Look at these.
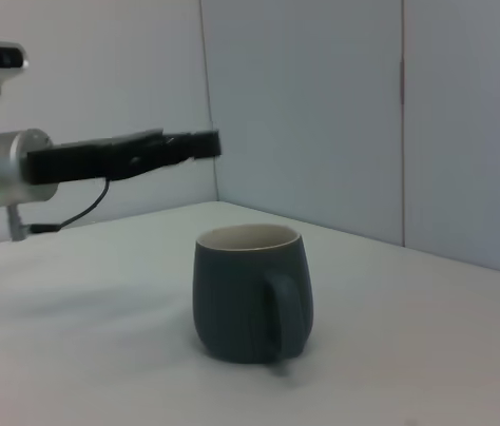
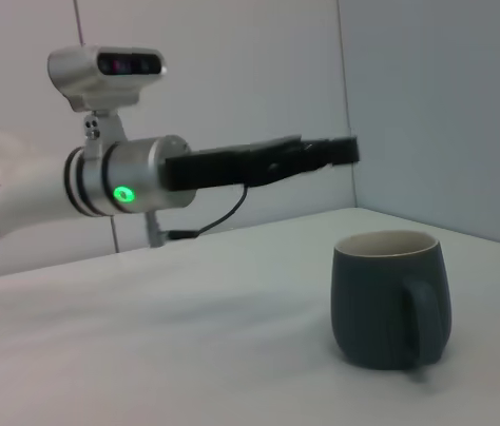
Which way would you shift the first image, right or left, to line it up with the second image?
right

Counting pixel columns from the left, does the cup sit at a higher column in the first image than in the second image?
no

